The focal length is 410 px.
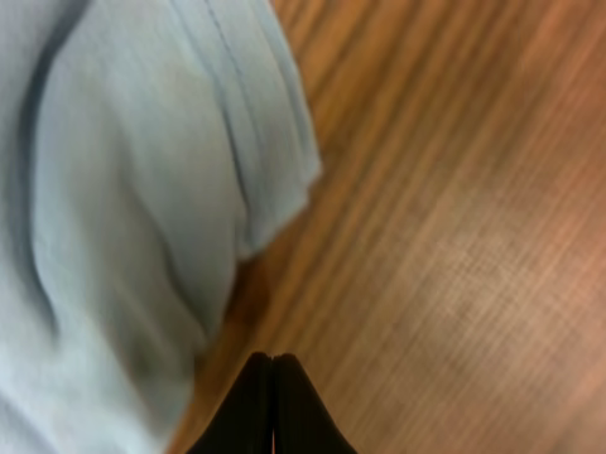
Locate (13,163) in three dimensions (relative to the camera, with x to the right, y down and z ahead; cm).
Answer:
(-6.8, -1.5, 9.0)

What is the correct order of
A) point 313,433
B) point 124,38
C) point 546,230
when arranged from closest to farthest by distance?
1. point 313,433
2. point 124,38
3. point 546,230

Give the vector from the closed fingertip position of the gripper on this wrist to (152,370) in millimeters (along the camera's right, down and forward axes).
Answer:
(-33, 4, 12)

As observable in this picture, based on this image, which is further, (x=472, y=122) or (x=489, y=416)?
(x=489, y=416)

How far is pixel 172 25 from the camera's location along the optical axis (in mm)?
88

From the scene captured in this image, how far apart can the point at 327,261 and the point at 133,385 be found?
0.061 m

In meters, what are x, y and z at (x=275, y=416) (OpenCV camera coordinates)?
(-0.005, 0.034, 0.073)

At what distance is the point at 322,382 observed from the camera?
0.116m

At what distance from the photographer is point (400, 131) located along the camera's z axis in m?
0.099

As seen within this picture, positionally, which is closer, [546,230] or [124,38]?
[124,38]

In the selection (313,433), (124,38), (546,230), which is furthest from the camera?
(546,230)

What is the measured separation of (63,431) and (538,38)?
0.155m

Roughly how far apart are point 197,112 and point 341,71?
0.113 feet

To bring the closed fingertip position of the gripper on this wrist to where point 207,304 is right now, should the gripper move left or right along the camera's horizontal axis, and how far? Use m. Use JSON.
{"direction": "left", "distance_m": 0.018}

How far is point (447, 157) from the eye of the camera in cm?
10.1

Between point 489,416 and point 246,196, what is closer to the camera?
point 246,196

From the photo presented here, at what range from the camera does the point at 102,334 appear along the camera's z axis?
99 millimetres

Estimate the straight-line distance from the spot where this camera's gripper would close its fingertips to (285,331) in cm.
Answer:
1.8

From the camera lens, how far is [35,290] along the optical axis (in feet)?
0.320

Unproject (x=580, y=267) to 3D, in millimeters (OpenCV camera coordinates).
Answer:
(71, 11, 111)

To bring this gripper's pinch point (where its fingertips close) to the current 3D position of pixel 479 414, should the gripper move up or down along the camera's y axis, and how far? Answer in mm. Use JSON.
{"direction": "down", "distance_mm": 19}

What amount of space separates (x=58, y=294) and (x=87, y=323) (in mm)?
10

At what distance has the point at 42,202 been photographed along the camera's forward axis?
9.3 cm

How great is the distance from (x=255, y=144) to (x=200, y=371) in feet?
0.212

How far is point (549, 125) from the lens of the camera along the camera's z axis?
0.101 meters

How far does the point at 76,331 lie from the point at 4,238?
2.8cm

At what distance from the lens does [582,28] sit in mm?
95
